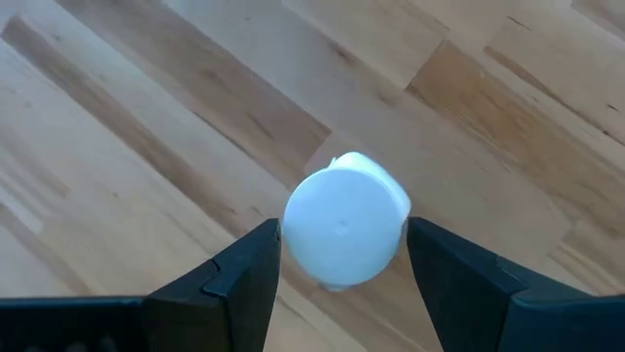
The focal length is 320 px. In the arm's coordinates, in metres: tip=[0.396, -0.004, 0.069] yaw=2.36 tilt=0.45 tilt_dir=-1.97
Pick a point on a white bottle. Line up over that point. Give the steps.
White bottle: pixel (348, 205)
Where the gripper would land: (349, 230)
Offset right in the image: about 0.000 m
Offset up in the image: about 0.008 m
Image right, in the arm's axes = (cos(yaw), sin(yaw)) = (cos(2.36), sin(2.36)) = (-0.710, 0.704)
Image up, in the arm's axes = (-sin(yaw), cos(yaw)) = (-0.704, -0.710)
Move = offset right * image right + offset up * image up = 0.000 * (-0.710, 0.704) + 0.008 * (-0.704, -0.710) = (-0.006, -0.006) m
New position = tip + move = (0.396, -0.004) + (-0.006, -0.006) = (0.390, -0.010) m
Distance to move = sqrt((-0.006)^2 + (-0.006)^2) = 0.008 m
Lined up before moving (within 0.02 m)? 0.008 < 0.02, so yes
